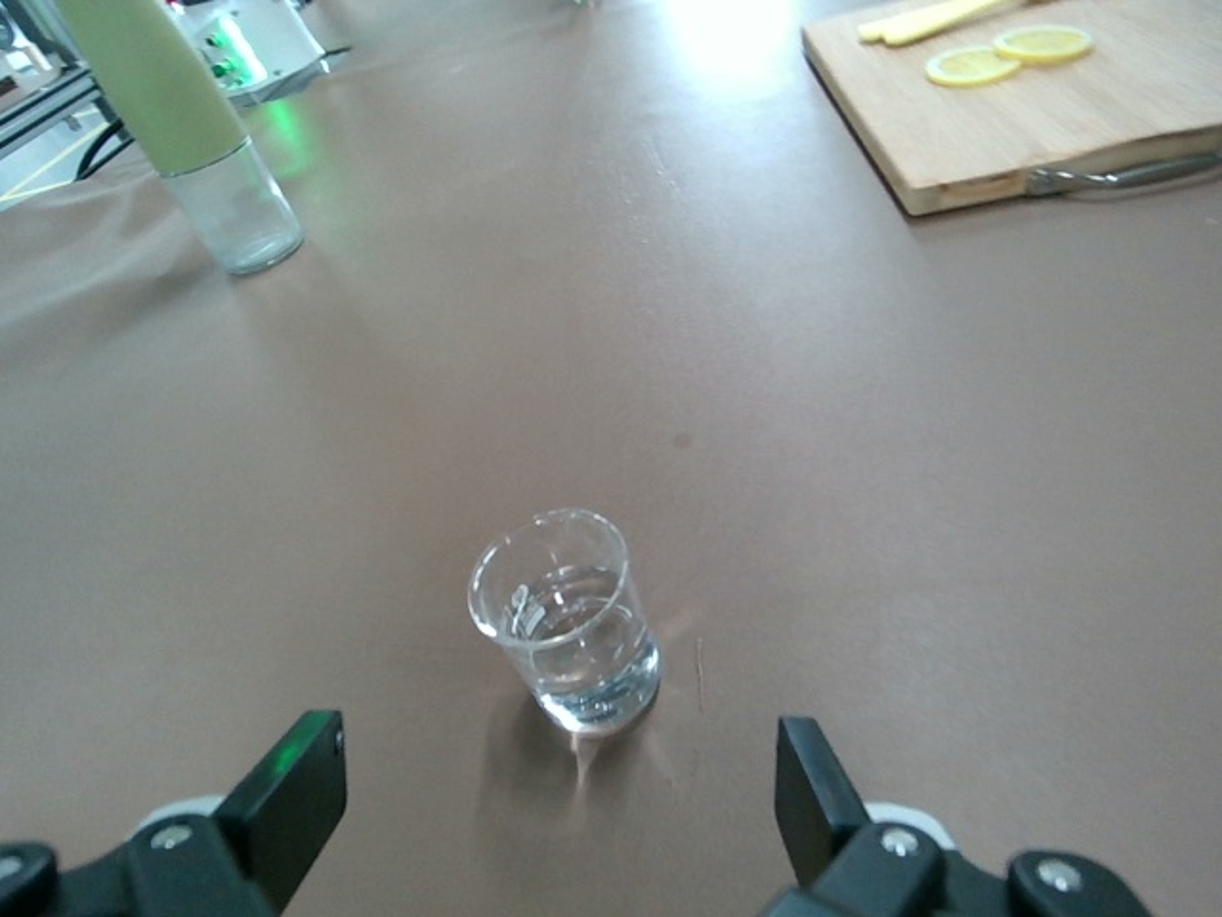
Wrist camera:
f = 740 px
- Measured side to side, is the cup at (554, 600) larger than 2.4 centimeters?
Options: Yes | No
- Yes
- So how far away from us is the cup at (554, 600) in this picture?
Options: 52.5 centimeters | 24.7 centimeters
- 24.7 centimeters
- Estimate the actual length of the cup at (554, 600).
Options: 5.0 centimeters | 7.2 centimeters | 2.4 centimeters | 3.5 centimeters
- 7.2 centimeters
